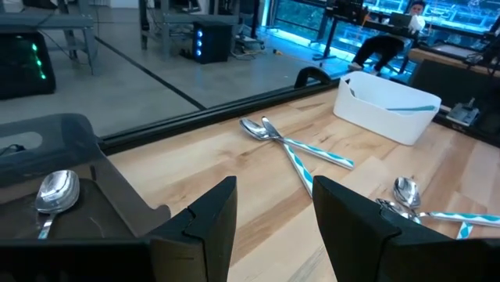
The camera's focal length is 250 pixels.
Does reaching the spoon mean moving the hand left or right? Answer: left
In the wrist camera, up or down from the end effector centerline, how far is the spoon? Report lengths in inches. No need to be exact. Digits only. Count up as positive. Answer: -3
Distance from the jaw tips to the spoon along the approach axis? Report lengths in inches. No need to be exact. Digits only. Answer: 5
